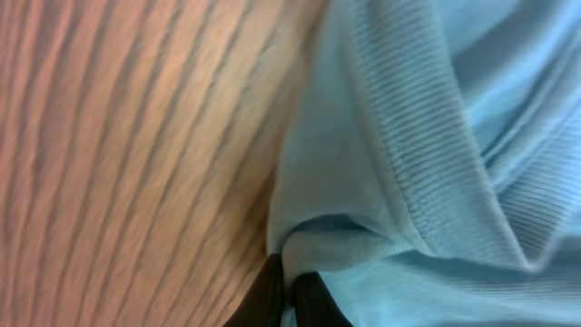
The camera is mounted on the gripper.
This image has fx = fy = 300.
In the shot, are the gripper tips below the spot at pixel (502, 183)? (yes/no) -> Yes.
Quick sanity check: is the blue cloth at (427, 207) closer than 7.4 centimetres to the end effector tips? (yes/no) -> Yes.
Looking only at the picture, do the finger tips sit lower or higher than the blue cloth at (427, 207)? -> Lower.
